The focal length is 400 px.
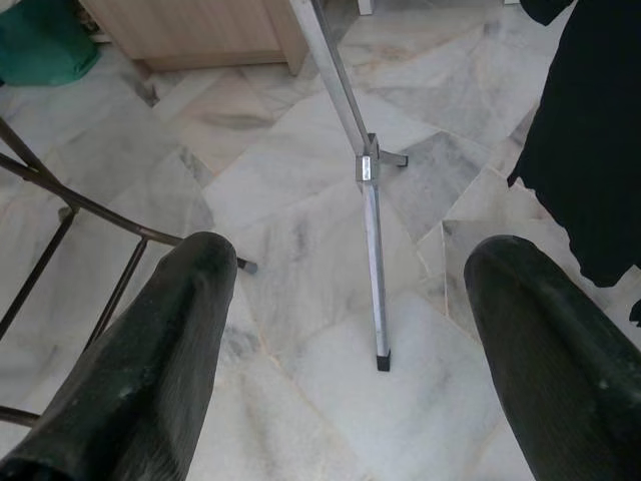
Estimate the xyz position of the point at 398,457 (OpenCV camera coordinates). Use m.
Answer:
(0.127, 0.349, 0.649)

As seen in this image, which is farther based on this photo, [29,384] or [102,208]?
[29,384]

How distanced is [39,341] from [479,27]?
133.1 cm

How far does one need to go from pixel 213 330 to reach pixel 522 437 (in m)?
0.068

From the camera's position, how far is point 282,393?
2.423 ft

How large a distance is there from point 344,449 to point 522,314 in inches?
26.96

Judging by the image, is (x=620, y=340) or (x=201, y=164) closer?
(x=620, y=340)

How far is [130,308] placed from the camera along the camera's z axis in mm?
71

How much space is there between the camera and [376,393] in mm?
700

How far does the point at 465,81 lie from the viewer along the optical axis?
3.146ft

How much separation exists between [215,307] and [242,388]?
2.408 feet

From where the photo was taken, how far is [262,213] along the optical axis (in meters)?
0.931

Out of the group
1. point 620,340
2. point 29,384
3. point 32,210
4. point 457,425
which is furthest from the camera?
point 32,210

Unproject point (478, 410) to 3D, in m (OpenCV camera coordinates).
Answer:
(0.259, 0.273, 0.651)

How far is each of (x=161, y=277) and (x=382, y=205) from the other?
0.811 m

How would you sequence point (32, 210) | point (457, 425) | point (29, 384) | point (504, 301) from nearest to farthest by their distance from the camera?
point (504, 301)
point (457, 425)
point (29, 384)
point (32, 210)

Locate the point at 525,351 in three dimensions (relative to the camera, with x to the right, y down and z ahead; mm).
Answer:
(39, 20, 76)

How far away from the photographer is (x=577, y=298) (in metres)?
0.072

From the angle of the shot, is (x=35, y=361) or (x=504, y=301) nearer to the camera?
(x=504, y=301)

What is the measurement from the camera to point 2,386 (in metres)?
0.901

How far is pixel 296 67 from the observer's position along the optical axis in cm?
110.2

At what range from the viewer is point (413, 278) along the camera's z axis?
2.559 ft

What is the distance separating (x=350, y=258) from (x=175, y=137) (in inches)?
25.39
